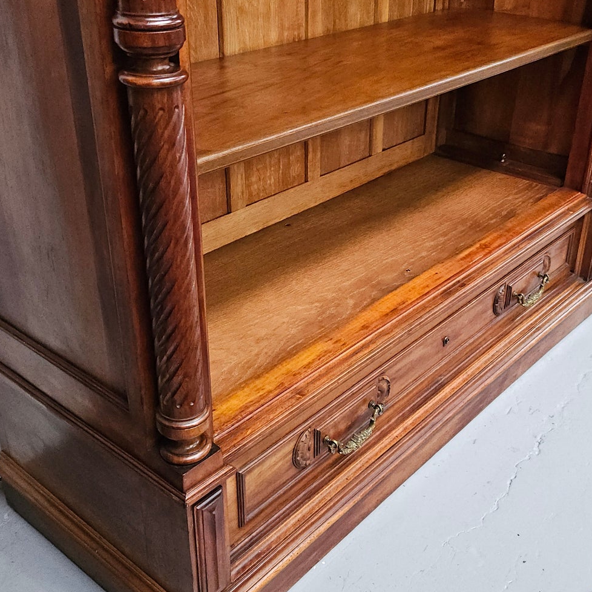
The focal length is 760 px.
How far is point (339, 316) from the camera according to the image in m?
1.46

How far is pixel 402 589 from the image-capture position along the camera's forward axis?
140cm

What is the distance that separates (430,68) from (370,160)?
579mm

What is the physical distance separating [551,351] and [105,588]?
1.29 metres

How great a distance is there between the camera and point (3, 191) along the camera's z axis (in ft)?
3.81

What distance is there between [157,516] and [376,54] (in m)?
0.97

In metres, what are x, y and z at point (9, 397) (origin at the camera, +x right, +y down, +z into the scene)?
(-0.53, 0.19, 1.45)

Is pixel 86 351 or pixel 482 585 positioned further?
pixel 482 585

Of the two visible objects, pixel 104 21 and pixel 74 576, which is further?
pixel 74 576

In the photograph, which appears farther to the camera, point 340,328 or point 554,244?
point 554,244

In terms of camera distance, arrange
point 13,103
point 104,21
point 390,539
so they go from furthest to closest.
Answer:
point 390,539, point 13,103, point 104,21

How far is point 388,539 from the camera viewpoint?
150 cm

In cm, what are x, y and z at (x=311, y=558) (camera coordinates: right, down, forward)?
(3, 48, 142)

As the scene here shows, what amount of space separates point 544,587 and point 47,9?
1255 millimetres

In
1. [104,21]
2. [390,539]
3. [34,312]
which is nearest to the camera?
[104,21]

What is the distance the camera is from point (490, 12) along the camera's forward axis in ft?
6.45

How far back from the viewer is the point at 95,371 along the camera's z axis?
1186 mm

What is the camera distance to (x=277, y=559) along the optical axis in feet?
4.40

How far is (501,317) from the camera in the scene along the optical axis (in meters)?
1.84

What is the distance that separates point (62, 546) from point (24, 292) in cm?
53

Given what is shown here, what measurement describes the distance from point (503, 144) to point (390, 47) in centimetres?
70

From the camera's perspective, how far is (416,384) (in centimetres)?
161

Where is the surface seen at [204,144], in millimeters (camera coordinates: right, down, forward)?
(-122, -204, 1021)
